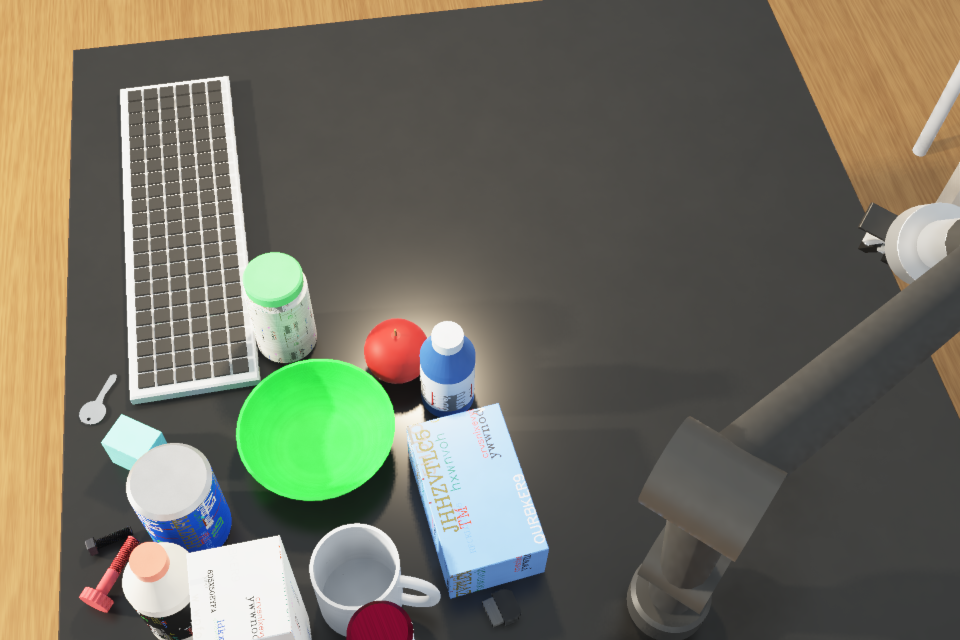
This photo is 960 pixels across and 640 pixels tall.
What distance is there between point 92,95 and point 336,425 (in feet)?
1.827

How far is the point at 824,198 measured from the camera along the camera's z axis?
50.67 inches

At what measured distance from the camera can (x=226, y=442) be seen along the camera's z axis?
110.1cm

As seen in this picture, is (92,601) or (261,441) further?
(261,441)

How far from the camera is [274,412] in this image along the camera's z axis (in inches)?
43.48

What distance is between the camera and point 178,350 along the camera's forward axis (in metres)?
1.139

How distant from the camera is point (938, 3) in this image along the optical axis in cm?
251.6

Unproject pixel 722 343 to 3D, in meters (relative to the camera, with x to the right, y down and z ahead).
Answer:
(0.259, 0.025, 1.177)

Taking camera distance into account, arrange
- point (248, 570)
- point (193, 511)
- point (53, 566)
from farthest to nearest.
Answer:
point (53, 566)
point (193, 511)
point (248, 570)

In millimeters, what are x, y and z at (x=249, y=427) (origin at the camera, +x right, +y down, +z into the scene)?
(-226, 105, 1079)

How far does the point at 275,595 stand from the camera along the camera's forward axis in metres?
0.810

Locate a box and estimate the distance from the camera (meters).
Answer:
(476, 500), 1.008 meters

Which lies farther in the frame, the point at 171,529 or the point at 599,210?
the point at 599,210

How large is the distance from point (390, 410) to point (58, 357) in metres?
1.110

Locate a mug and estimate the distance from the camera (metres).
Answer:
(361, 574), 1.028 metres

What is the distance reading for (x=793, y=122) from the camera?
1.350 metres

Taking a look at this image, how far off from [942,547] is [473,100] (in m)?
0.730

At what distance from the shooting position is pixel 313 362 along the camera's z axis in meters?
1.106

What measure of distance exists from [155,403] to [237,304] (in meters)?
0.134
